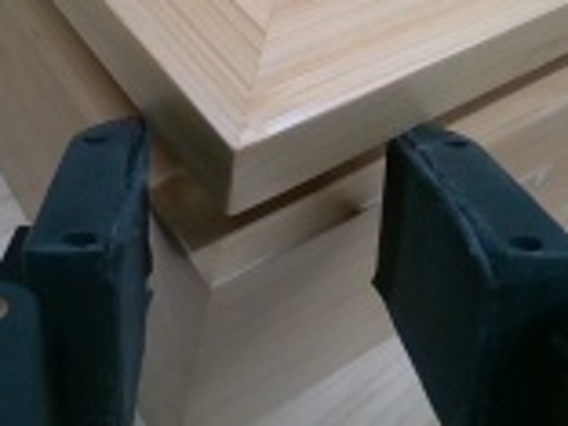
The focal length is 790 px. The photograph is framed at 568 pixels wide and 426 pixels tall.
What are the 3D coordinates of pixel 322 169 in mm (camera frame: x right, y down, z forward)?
(4, -5, 92)

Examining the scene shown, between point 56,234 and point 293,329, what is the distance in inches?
2.32

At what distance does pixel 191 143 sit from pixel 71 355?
2.6cm

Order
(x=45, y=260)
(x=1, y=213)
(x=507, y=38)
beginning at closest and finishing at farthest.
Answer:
1. (x=45, y=260)
2. (x=507, y=38)
3. (x=1, y=213)

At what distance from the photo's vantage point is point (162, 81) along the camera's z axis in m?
0.086

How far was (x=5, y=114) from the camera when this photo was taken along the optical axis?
6.52 inches

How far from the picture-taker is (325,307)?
0.418ft

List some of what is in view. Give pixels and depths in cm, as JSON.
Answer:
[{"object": "tea box", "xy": [329, 12], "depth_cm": 9.2}]

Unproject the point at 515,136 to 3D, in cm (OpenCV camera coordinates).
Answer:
(3.2, -1.1, 11.5)

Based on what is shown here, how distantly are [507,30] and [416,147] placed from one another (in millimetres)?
18

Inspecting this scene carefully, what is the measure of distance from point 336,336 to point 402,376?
0.109 feet

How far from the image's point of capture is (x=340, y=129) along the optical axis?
8.8 centimetres

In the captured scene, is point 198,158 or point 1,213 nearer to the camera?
point 198,158

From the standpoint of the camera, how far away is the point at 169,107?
0.285ft

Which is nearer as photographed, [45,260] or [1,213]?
[45,260]

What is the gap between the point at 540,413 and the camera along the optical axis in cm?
8.1

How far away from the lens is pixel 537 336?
3.04 inches

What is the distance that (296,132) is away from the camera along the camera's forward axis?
0.273 ft
